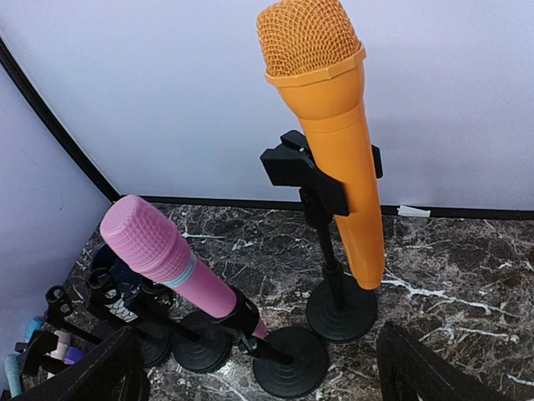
| remaining stroke from the jaw tips to the pink microphone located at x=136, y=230 (mm) | 79 |
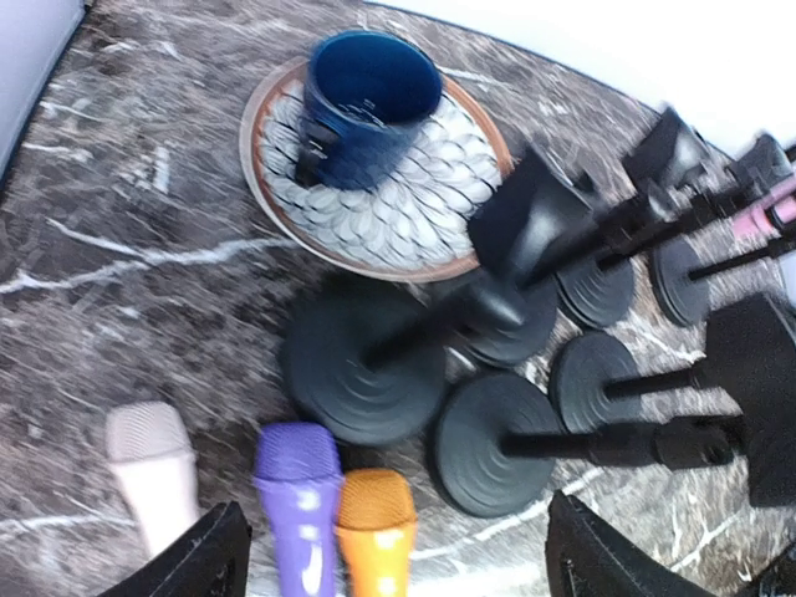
| remaining stroke from the jaw tips to the dark blue cup (mm) | 258 |
